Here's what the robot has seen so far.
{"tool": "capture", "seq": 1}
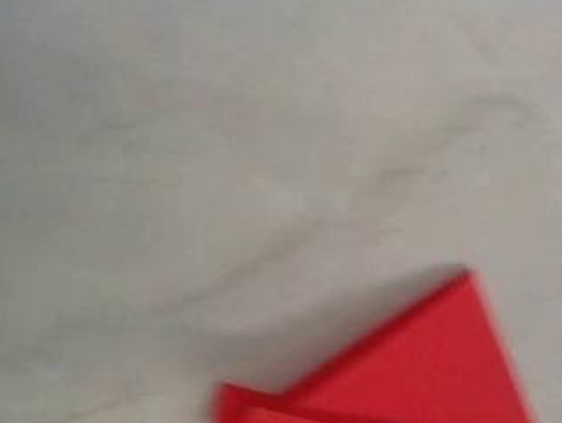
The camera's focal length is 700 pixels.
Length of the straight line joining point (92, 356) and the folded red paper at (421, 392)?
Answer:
~80 millimeters
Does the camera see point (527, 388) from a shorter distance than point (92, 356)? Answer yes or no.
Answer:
No
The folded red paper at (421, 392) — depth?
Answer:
~169 millimeters
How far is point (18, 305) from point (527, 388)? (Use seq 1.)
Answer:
~134 millimeters
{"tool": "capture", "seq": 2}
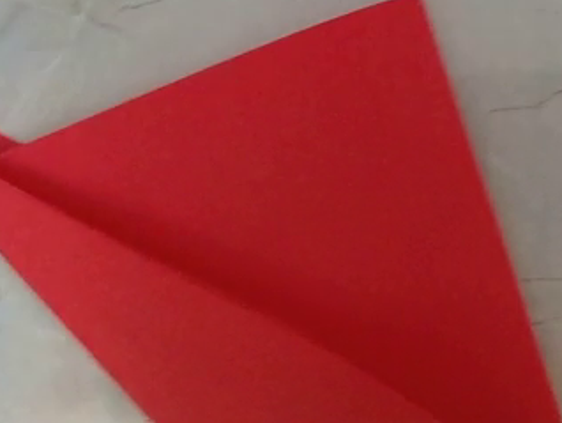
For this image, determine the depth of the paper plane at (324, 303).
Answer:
~106 millimeters
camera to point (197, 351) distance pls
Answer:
~114 millimeters
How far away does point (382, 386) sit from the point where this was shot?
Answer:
~105 millimeters
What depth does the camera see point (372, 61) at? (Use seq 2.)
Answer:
~102 millimeters
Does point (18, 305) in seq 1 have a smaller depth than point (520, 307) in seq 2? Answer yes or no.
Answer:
No
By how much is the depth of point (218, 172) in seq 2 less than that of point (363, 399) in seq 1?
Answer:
52 millimeters
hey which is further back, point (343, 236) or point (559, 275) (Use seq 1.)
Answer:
Point (559, 275)
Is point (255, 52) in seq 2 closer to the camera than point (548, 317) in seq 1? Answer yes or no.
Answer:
Yes
